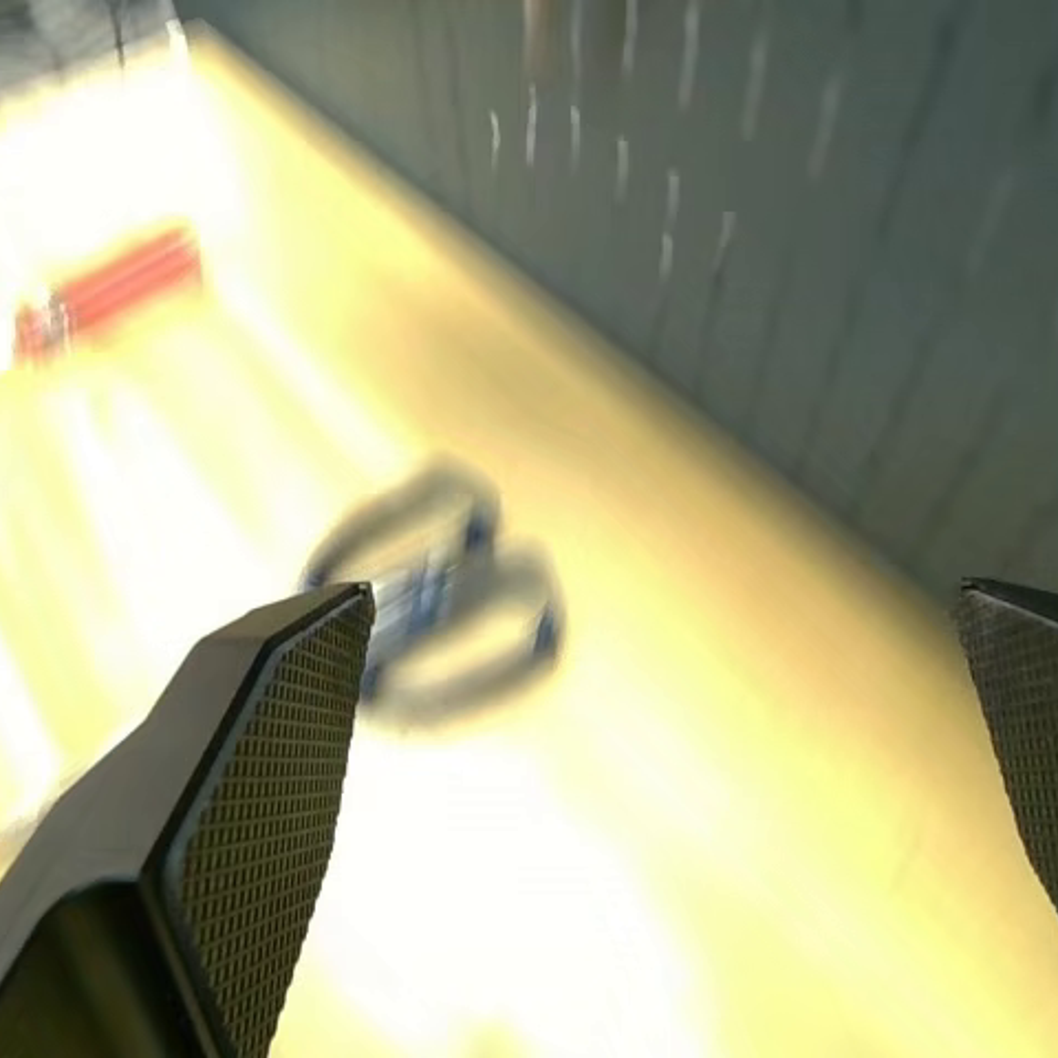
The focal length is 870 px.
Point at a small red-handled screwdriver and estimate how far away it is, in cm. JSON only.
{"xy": [87, 303], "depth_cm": 38.7}
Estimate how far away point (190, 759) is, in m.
0.064
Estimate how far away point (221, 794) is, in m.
0.063
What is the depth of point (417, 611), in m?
0.289
